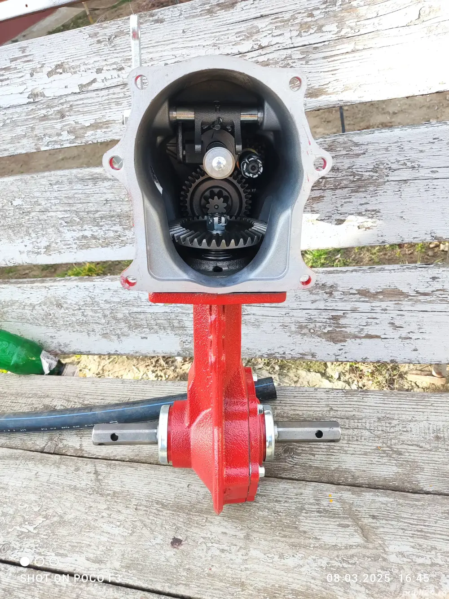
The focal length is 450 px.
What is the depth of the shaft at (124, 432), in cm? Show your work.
Opposite edges: (91, 435), (157, 433)
True size ~ 8.1 cm
Size in pixels = sqrt((157 - 91)**2 + (435 - 433)**2) = 66 px
Distance from the camera = focal length * true size / size in pixels = 450 * 8.1 / 66 = 55.2 cm
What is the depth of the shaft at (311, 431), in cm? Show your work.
Opposite edges: (276, 431), (340, 431)
True size ~ 8.1 cm
Size in pixels = 340 - 276 = 64 px
Distance from the camera = focal length * true size / size in pixels = 450 * 8.1 / 64 = 57.0 cm
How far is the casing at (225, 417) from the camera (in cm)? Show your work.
Opposite edges: (216, 294), (216, 513)
True size ~ 26.0 cm
Size in pixels = 513 - 294 = 219 px
Distance from the camera = focal length * true size / size in pixels = 450 * 26.0 / 219 = 53.4 cm
